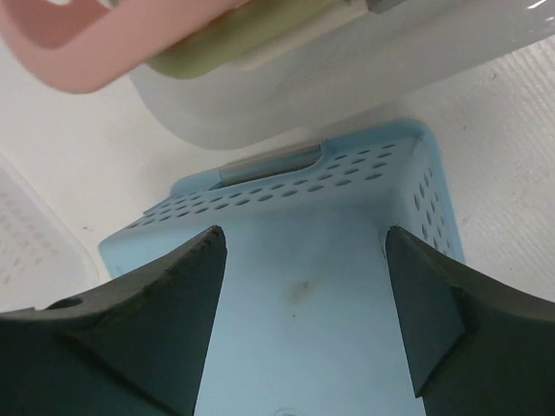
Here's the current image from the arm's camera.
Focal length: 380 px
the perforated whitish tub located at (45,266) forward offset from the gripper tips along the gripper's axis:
0.09 metres
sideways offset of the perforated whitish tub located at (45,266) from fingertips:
left by 0.25 metres
